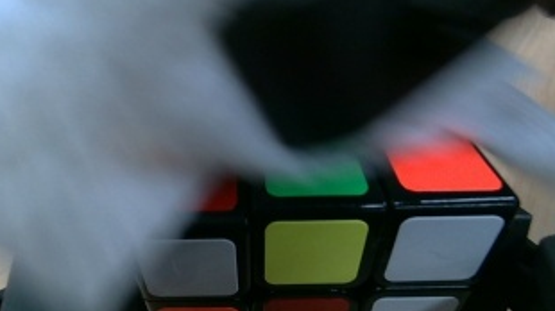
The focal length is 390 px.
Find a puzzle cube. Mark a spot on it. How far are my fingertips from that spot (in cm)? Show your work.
Where the fingertips would meet: pixel (281, 175), depth ≈ 11.2 cm
Puzzle cube: pixel (315, 267), depth ≈ 6.5 cm
Ahead = object depth - fingertip depth = 6.5 - 11.2 = -4.7 cm
Right of the fingertips ≈ 0.2 cm
Down from the fingertips ≈ 1.5 cm
Total distance = √(ahead² + right² + down²) = √((-4.7)² + 0.2² + 1.5²) = 4.9 cm
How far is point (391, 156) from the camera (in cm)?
6.7
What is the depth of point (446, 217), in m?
0.061
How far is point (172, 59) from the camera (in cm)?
6.1
